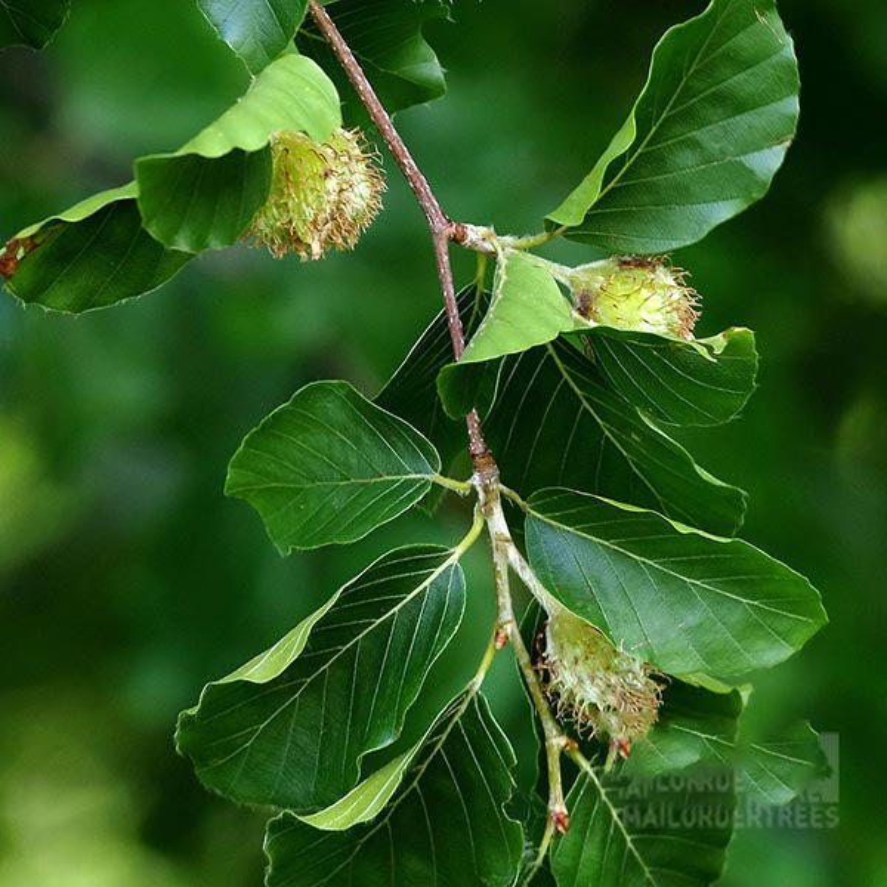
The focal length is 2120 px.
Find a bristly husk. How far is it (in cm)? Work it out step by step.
Location: (597, 682)
Edges: (546, 624), (645, 735)
Size in pixels = sqrt((645 - 546)^2 + (735 - 624)^2) = 149 px
Physical size ≈ 2.7 cm
Depth = focal length * physical size / size in pixels = 2120 * 2.7 / 149 = 38.4 cm
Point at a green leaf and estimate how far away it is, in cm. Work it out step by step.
Location: (668, 587)
Edges: (527, 528), (804, 640)
Size in pixels = sqrt((804 - 527)^2 + (640 - 528)^2) = 299 px
Physical size ≈ 5.1 cm
Depth = focal length * physical size / size in pixels = 2120 * 5.1 / 299 = 36.2 cm
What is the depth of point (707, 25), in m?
0.361
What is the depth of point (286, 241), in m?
0.366
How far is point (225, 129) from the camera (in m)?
0.314
